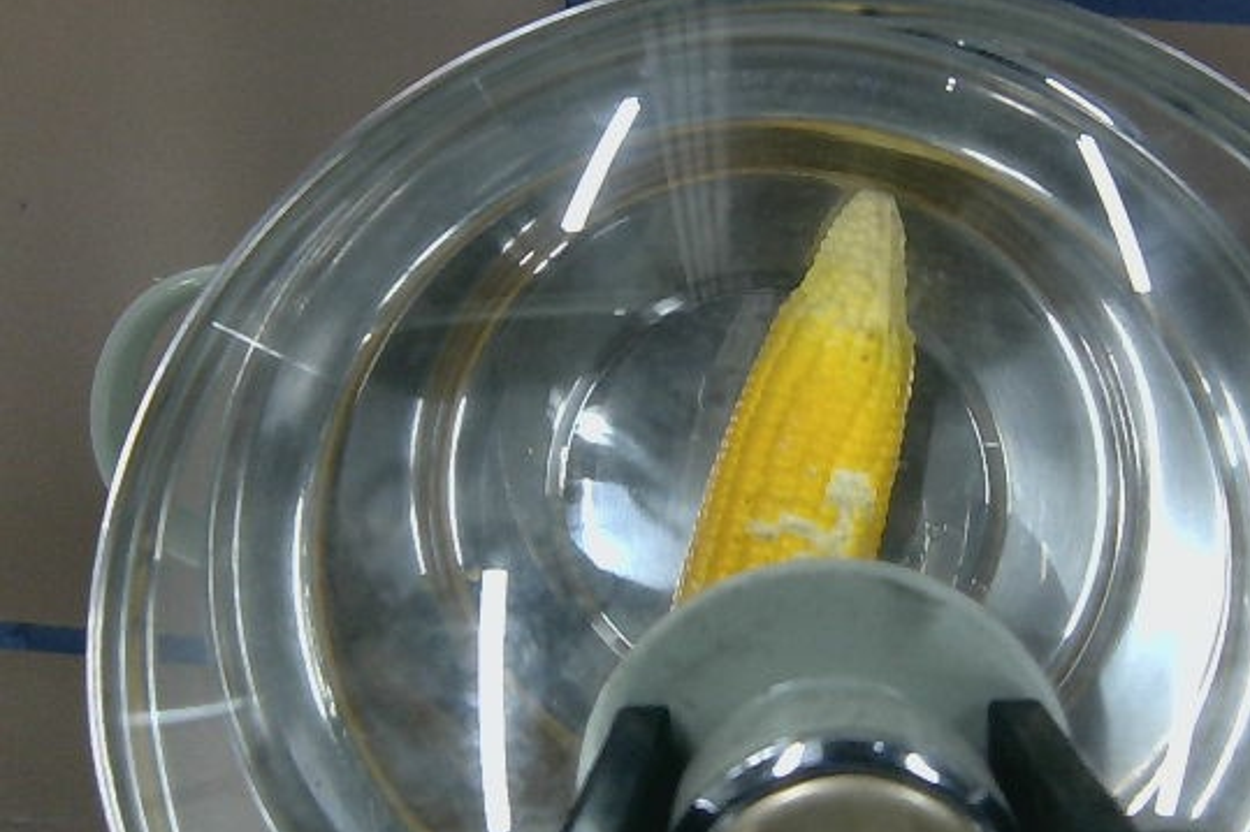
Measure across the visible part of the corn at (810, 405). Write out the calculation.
Actual size ≈ 4.0 cm
Endpoints: (745, 387), (901, 432)
Apparent size = √((901 − 745)² + (432 − 387)²) = 162 px
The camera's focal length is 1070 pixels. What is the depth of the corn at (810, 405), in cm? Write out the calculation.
Depth = focal length × actual size / apparent size = 1070 × 4.0 / 162 = 26.4 cm
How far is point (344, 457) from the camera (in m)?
0.25
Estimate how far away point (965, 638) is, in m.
0.16
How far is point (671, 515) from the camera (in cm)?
30.7
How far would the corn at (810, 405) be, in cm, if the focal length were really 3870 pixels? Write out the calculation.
Depth = focal length × actual size / apparent size = 3870 × 4.0 / 162 = 95.6 cm
